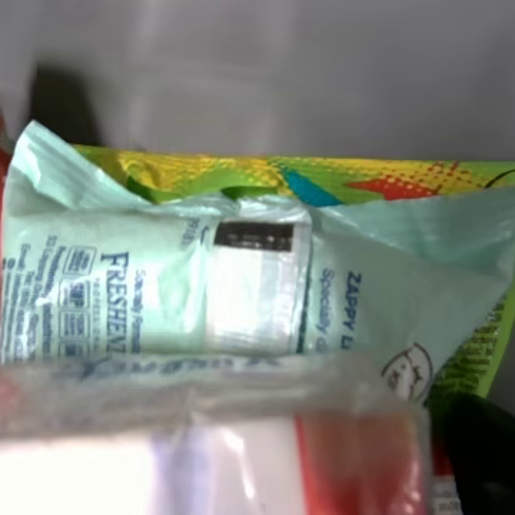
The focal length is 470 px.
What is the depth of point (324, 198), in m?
0.088
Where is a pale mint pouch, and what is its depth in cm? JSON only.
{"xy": [183, 276], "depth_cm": 7.3}
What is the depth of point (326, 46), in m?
0.096
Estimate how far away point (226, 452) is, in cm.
5.0
